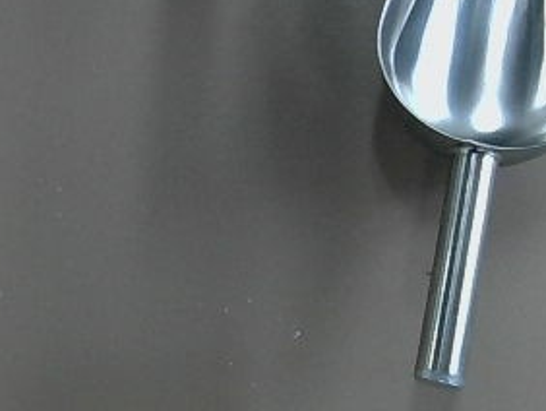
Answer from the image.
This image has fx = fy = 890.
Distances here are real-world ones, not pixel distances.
Tell me how far it is between the spot at 496,152 and the spot at 16,274.
8.5 inches
Now determine: the spot at 496,152 or the spot at 227,74, which is farther from the camera?
The spot at 227,74
which is nearer, the spot at 454,316 or the spot at 16,274
The spot at 454,316
Along the viewing direction, how far away is the spot at 359,210?
15.8 inches
How far off is the spot at 372,30 from whoever took this picture?
16.4 inches
